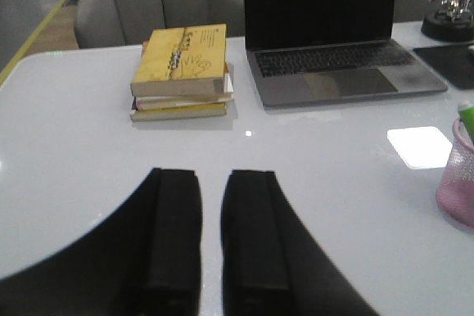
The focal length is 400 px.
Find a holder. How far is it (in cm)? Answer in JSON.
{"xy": [458, 185], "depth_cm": 43.4}
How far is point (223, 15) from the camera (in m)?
1.108
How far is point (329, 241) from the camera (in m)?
0.428
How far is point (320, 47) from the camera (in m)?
0.807
